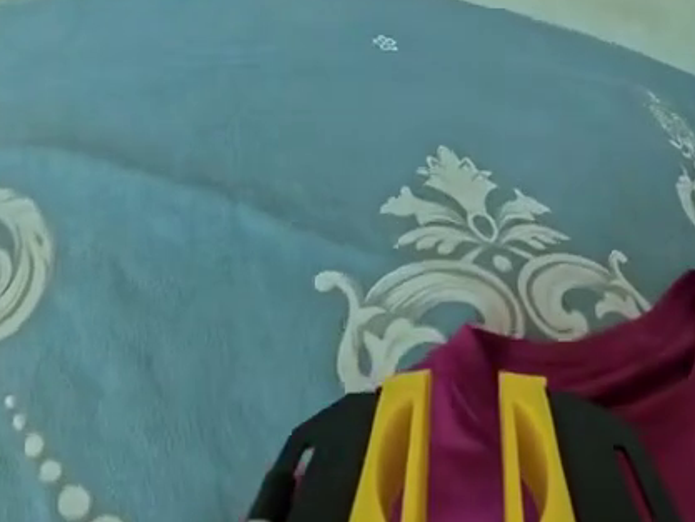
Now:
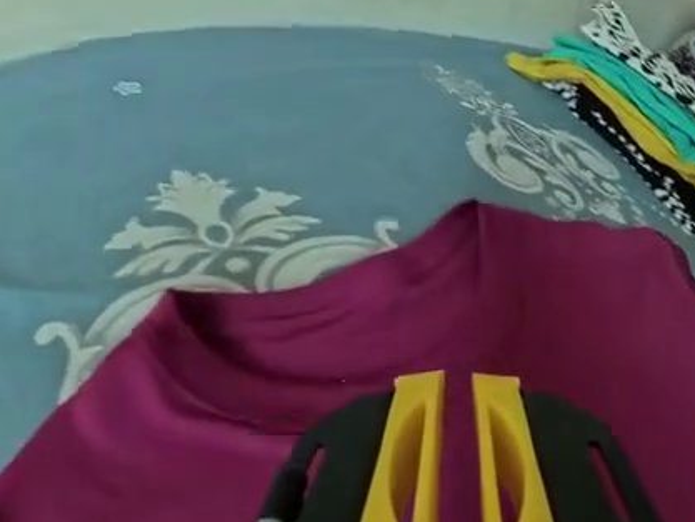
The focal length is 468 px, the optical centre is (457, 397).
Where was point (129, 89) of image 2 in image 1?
[387, 44]
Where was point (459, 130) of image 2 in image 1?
[670, 171]
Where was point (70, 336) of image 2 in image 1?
[350, 290]
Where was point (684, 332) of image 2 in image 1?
out of view
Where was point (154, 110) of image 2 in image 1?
[414, 75]
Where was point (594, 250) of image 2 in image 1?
out of view
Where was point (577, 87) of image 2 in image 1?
out of view
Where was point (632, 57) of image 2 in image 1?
out of view
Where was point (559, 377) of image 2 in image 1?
out of view
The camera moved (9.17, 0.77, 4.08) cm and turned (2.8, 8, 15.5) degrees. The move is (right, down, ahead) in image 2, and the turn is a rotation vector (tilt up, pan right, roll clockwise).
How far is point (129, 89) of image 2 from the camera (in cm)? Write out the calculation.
Match in image 1: (387, 44)
Lens distortion: too large to triangulate
Depth by eye ≈ 27.6 cm
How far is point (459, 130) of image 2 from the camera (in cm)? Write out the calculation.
Match in image 1: (670, 171)
Lens distortion: too large to triangulate
Depth by eye ≈ 42.2 cm
